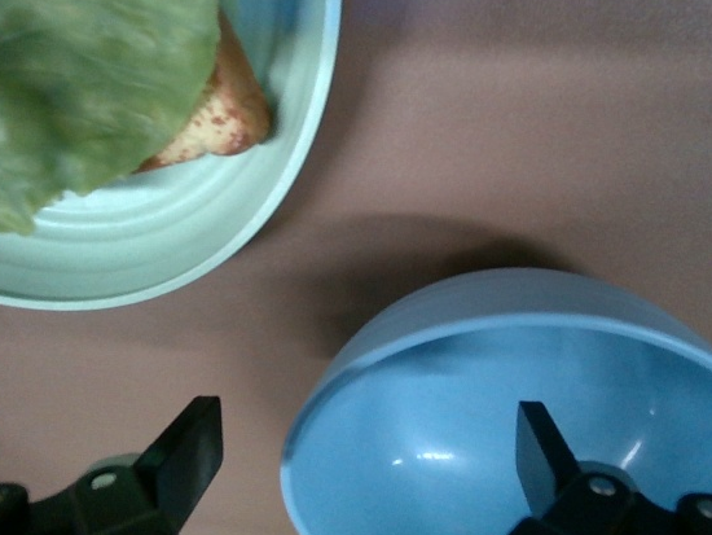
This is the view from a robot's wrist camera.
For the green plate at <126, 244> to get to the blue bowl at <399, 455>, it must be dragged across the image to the right.
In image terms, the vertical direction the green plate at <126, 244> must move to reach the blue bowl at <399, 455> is down.
